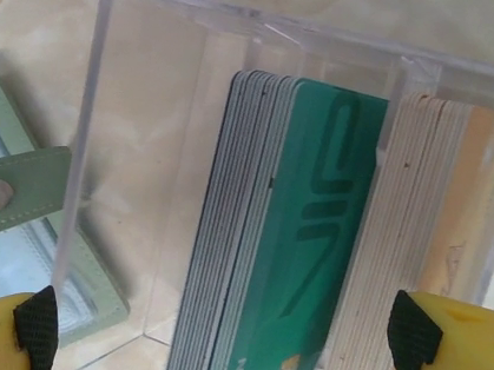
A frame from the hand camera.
Input: Measured horizontally, which side edge of the photo is a shorter distance from the tab clasp at [6, 193]: right or left?
1: right 2: left
Output: 2
Input: Name the side of the credit cards at [313, 207] where the tab clasp at [6, 193] is, left or right.
1: left 2: right
Output: 1
